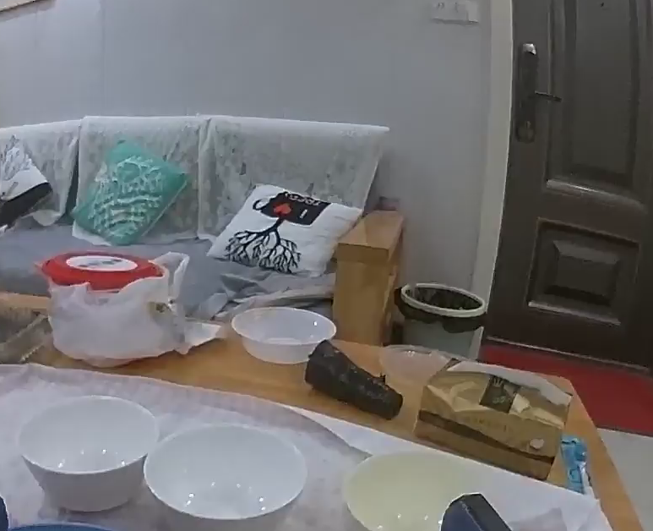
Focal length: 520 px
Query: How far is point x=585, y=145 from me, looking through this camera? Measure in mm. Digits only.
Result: 1910
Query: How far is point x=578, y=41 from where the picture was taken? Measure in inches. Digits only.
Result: 71.6
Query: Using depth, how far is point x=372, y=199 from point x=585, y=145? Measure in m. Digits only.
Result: 0.950
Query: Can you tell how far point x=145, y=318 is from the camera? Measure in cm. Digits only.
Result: 59.5
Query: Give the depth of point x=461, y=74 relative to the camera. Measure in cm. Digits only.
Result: 176.2
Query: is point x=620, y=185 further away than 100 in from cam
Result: no
